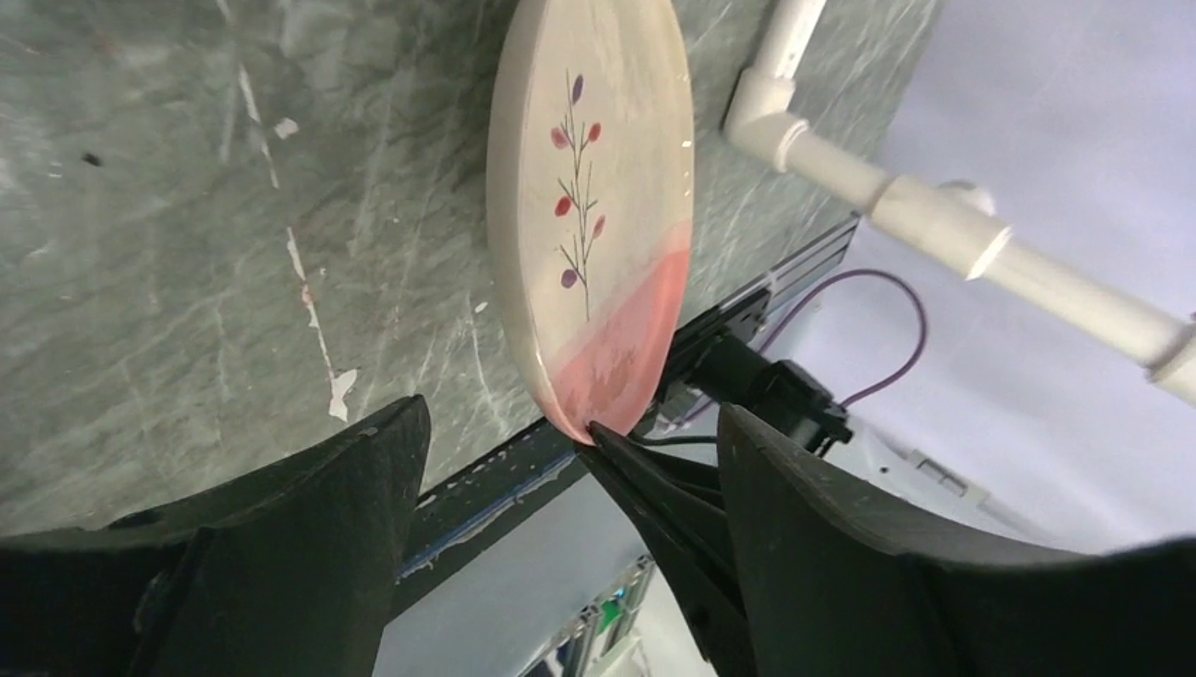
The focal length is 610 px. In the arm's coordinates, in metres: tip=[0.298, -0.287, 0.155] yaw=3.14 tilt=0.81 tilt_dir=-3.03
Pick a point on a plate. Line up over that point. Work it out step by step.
Plate: at (591, 113)
Going straight down, the gripper lands at: (296, 189)
Error right in the picture ≈ 0.088 m
Error up in the picture ≈ 0.019 m
Picture right, in the arm's axes = (cos(yaw), sin(yaw)) = (cos(3.14), sin(3.14)) = (-1.000, 0.002)
Picture up, in the arm's axes = (-sin(yaw), cos(yaw)) = (-0.002, -1.000)
Move = error right · picture right + error up · picture up = 0.088 · (-1.000, 0.002) + 0.019 · (-0.002, -1.000) = (-0.088, -0.019) m
New position = tip + move = (0.298, -0.287) + (-0.088, -0.019) = (0.210, -0.306) m
Length of the move = √((-0.088)² + (-0.019)²) = 0.090 m
Lined up to begin with (within 0.02 m)? 0.090 ≥ 0.02, so no
